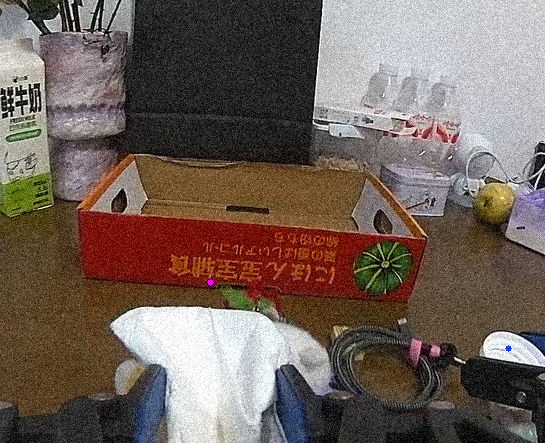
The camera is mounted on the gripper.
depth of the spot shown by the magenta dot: 0.433 m
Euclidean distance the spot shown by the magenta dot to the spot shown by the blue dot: 0.294 m
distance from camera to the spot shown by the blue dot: 0.195 m
